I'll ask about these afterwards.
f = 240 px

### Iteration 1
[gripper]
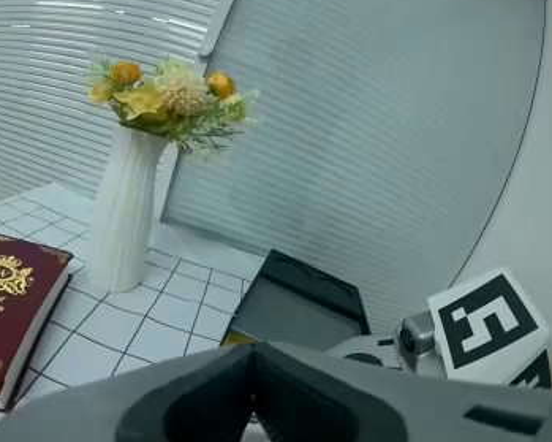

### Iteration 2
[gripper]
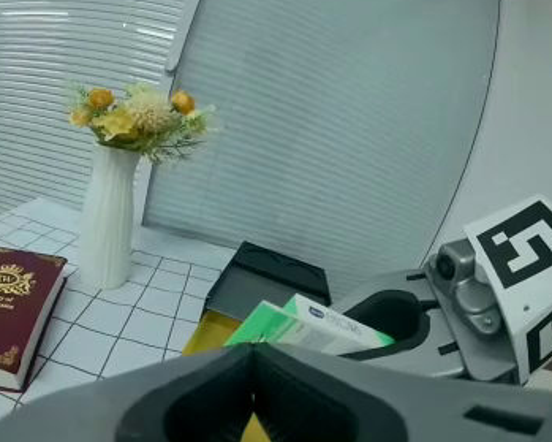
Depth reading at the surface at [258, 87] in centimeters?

60.4

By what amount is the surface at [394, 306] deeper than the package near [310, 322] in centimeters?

4.1

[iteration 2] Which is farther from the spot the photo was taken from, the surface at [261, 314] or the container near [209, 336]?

container near [209, 336]

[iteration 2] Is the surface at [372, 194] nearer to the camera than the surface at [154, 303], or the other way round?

surface at [154, 303]

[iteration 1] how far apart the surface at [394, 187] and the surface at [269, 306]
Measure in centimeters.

54.1

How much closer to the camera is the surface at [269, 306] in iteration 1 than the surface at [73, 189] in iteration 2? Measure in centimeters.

19.8

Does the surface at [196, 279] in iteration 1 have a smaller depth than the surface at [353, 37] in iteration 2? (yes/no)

yes

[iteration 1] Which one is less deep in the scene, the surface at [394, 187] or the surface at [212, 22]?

surface at [212, 22]

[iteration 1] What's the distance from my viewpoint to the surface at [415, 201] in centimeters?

70.6

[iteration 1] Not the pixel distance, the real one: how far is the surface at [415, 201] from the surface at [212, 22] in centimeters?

74.6

